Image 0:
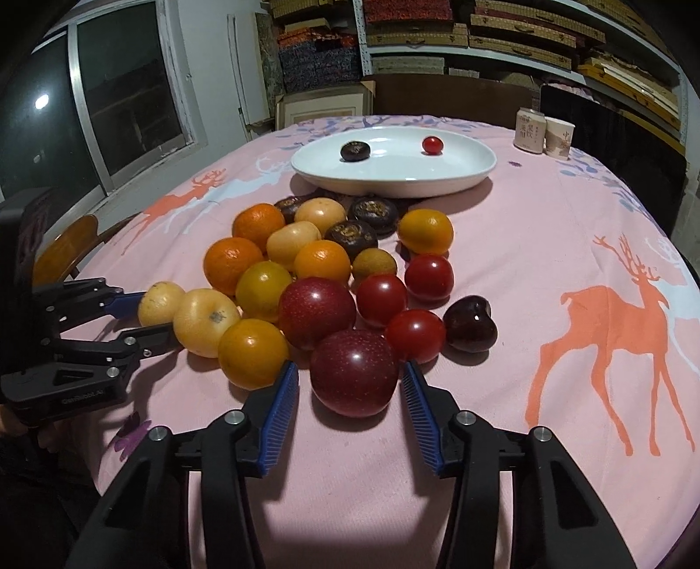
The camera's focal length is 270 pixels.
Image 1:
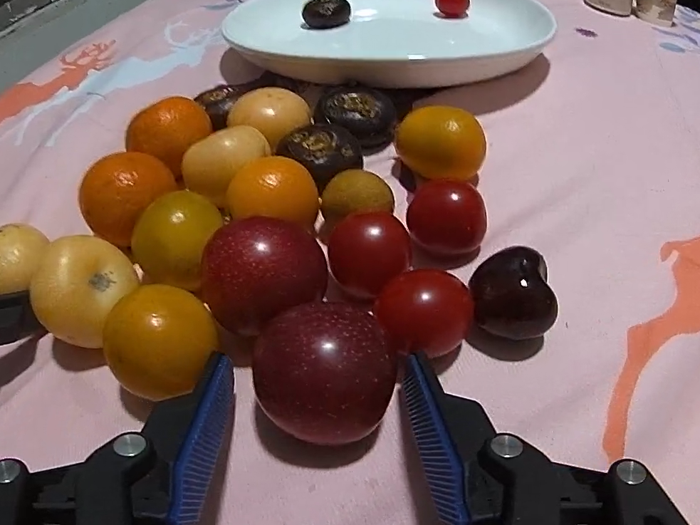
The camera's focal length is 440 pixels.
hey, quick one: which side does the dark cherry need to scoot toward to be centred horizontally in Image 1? Left.
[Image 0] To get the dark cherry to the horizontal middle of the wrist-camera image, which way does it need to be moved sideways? Left.
